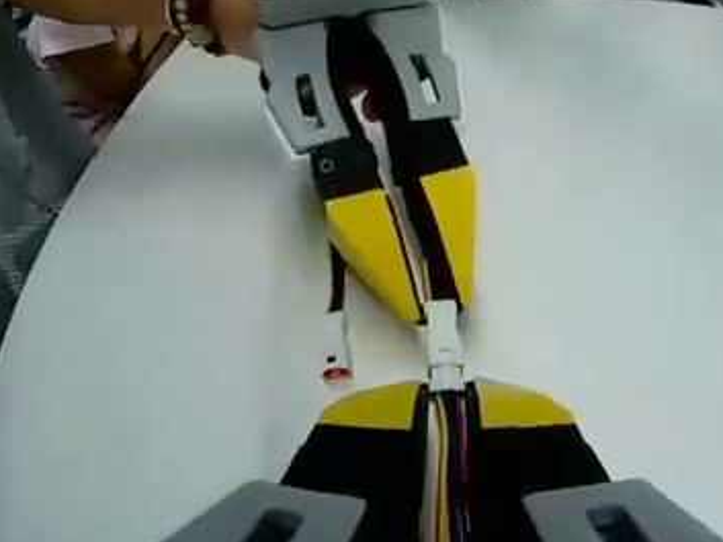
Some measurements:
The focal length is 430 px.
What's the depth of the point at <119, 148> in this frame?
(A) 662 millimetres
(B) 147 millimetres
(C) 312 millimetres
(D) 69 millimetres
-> (C)
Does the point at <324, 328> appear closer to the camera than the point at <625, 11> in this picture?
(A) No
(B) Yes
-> (B)
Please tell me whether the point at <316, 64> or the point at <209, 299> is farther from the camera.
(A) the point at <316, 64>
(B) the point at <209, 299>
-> (B)
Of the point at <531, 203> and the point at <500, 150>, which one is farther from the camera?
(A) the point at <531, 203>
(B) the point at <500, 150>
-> (B)
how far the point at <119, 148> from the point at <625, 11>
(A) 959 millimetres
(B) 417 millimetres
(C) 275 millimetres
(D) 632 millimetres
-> (D)
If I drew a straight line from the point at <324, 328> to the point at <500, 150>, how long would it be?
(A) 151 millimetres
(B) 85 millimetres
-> (A)
